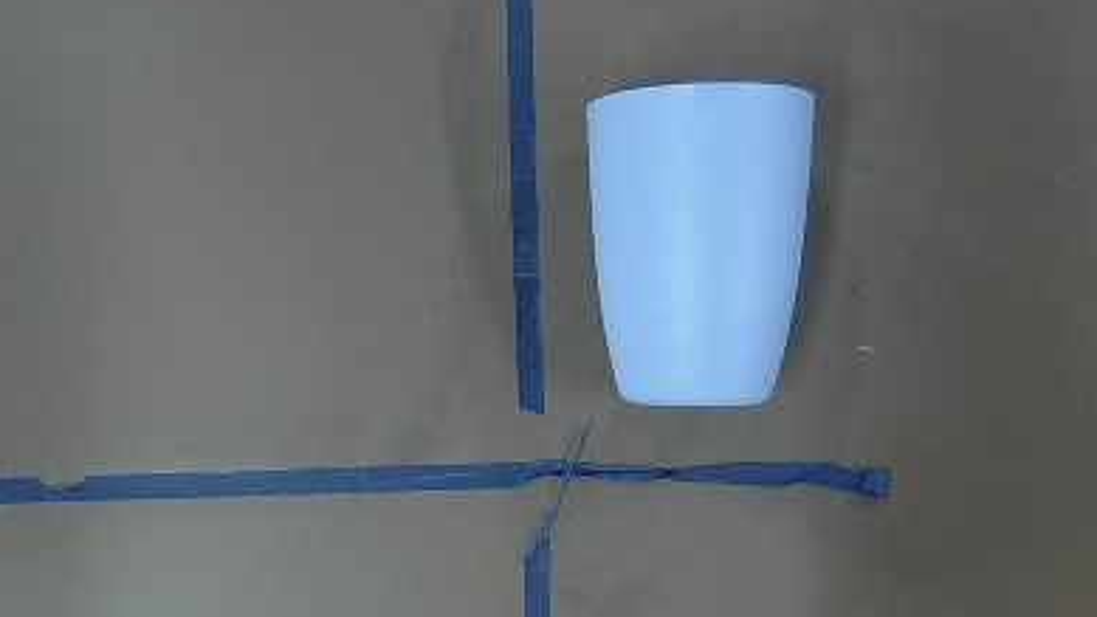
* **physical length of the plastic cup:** 0.11 m.
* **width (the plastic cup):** 0.07 m.
